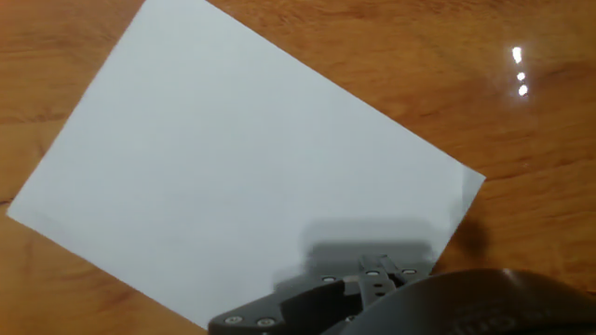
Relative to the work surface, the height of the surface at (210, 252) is 0 centimetres.
